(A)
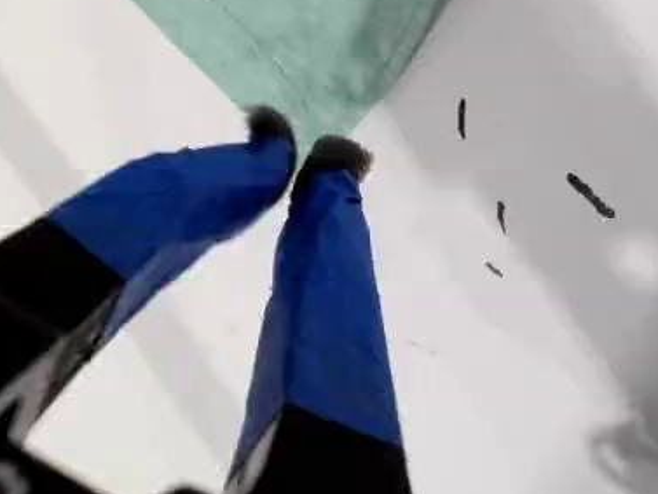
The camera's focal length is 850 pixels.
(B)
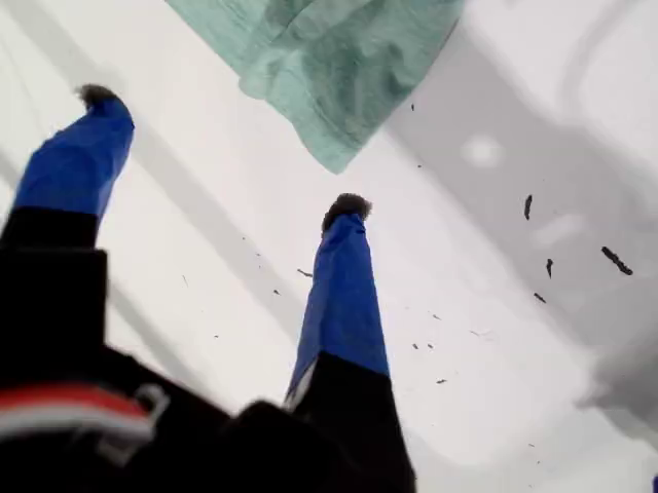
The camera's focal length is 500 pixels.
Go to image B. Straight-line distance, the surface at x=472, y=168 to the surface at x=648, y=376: 12 centimeters.
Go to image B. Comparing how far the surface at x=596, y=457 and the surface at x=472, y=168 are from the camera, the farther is the surface at x=596, y=457.
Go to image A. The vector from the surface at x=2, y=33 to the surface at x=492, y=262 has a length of 21 centimeters.
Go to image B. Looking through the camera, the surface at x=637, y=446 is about 24 centimeters away.
